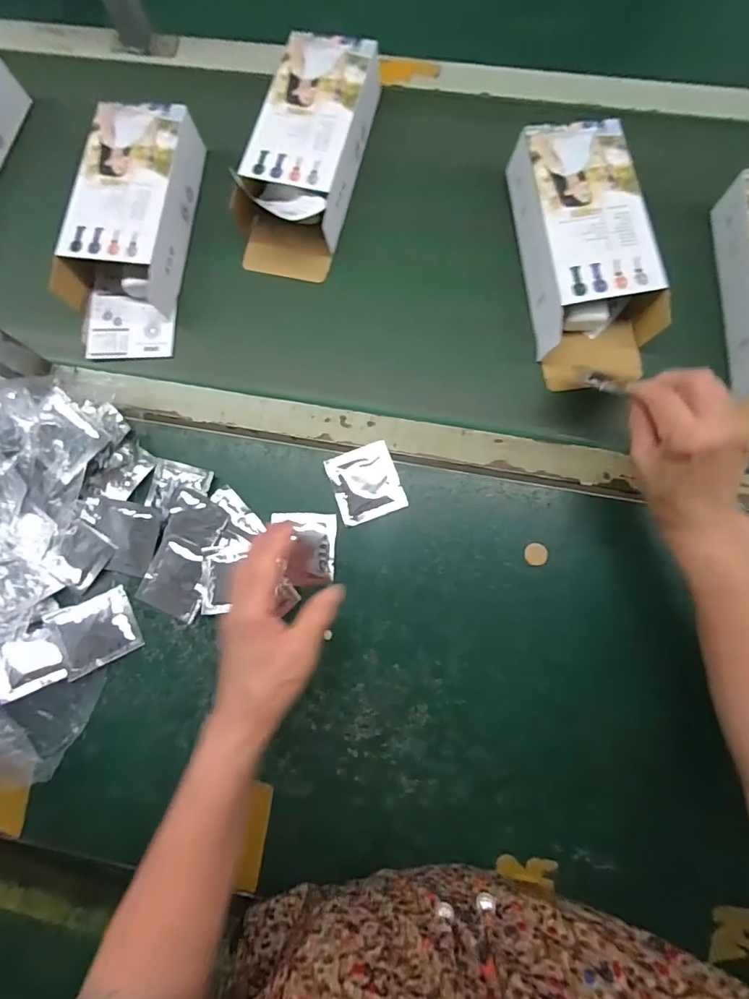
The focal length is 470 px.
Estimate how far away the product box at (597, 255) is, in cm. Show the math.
Edge pixels: (574, 122), (620, 380)
True span: about 26.8 cm
Span in the image = sqrt((620 - 574)^2 + (380 - 122)^2) = 262 px
Distance = focal length * true span / span in the image = 470 * 26.8 / 262 = 48.1 cm
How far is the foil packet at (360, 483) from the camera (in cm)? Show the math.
Edge pixels: (352, 450), (377, 518)
True span: about 7.2 cm
Span in the image = sqrt((377 - 352)^2 + (518 - 450)^2) = 72 px
Distance = focal length * true span / span in the image = 470 * 7.2 / 72 = 47.0 cm
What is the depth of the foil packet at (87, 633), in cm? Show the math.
Edge pixels: (58, 646), (134, 614)
True span: about 7.8 cm
Span in the image = sqrt((134 - 58)^2 + (646 - 614)^2) = 82 px
Distance = focal length * true span / span in the image = 470 * 7.8 / 82 = 44.7 cm
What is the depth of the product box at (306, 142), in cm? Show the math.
Edge pixels: (336, 34), (267, 274)
True span: about 27.6 cm
Span in the image = sqrt((336 - 267)^2 + (274 - 34)^2) = 250 px
Distance = focal length * true span / span in the image = 470 * 27.6 / 250 = 51.9 cm
